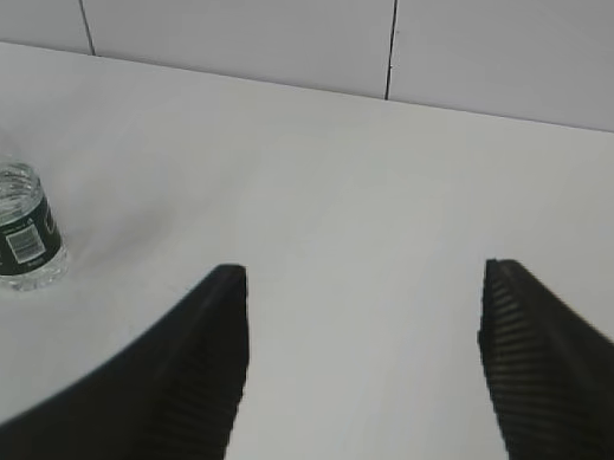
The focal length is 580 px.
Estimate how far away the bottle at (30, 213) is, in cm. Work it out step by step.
True size ~ 9.9 cm
Edges: (30, 167), (30, 289)
Size in pixels = 289 - 167 = 122 px
Distance = focal length * true size / size in pixels = 580 * 9.9 / 122 = 47.1 cm
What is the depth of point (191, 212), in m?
0.558
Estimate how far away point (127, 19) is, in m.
0.728
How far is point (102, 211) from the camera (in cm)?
55.1
